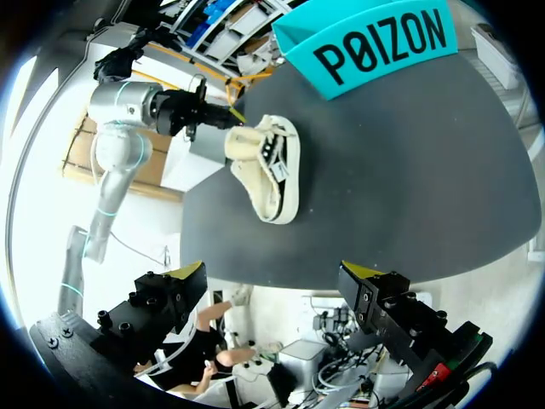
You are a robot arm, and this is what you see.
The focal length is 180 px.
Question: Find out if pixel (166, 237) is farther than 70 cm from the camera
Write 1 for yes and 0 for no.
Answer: 1

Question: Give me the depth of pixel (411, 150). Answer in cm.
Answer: About 21.8 cm.

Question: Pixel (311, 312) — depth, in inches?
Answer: About 35.8 in.

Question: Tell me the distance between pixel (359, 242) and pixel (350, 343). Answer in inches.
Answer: About 33.5 in.

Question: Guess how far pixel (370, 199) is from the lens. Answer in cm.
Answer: About 25.9 cm.

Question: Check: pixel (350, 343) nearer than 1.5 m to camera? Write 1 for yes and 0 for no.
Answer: 1

